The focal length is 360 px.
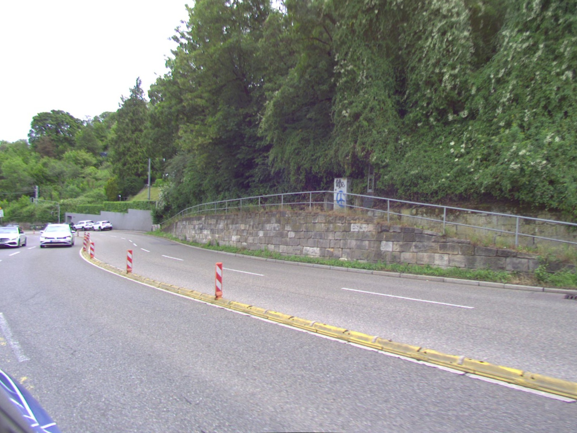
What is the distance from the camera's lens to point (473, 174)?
1129 centimetres

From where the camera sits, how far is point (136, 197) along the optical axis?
233 ft

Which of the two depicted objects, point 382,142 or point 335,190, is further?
point 335,190

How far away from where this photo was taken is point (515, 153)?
10.0 metres

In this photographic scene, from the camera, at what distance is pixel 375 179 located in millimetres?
14585

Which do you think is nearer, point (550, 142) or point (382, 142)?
point (550, 142)

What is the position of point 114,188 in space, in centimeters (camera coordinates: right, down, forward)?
(-3411, -525, 7205)

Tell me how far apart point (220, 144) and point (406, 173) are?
1316 cm

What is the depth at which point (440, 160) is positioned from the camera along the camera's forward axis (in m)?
12.5

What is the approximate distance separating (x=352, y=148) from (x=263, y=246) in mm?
6285

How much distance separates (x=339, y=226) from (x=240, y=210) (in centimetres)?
1120

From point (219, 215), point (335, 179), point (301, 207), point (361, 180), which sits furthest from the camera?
point (219, 215)

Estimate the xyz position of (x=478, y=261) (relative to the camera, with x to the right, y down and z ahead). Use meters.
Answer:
(5.22, 1.19, 9.65)

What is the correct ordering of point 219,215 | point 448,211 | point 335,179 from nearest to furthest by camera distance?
point 448,211 → point 335,179 → point 219,215

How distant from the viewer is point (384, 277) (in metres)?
11.0

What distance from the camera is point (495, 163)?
36.0ft

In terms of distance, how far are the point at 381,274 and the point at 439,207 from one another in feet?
10.3

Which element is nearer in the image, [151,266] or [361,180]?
[151,266]

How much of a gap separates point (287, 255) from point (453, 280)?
7.50m

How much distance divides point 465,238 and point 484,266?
199 cm

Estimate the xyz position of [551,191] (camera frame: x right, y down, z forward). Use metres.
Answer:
(7.24, -0.67, 9.61)

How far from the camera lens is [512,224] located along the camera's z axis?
1047 cm

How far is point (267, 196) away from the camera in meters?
20.1
